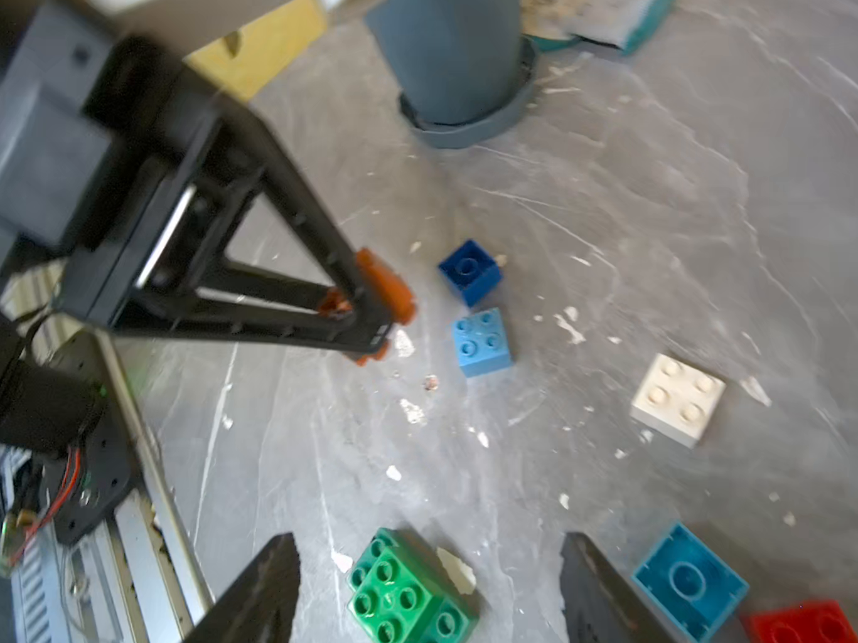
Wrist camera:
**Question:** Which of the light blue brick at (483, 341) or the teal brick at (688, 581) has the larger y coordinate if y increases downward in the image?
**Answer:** the teal brick

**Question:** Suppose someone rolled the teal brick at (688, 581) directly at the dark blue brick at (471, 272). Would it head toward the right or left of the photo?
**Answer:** left

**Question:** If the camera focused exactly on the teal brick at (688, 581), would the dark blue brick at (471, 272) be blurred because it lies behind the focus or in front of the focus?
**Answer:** behind the focus

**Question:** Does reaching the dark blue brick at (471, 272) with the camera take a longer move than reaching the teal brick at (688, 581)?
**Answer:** yes

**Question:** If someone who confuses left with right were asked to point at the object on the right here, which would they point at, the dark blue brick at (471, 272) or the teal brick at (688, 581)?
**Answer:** the dark blue brick

